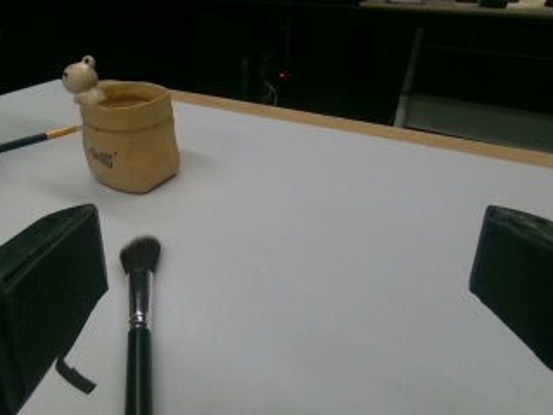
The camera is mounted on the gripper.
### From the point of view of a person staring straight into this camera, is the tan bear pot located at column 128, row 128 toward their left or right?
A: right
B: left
A: right

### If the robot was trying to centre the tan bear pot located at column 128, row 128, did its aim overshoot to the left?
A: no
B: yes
A: no

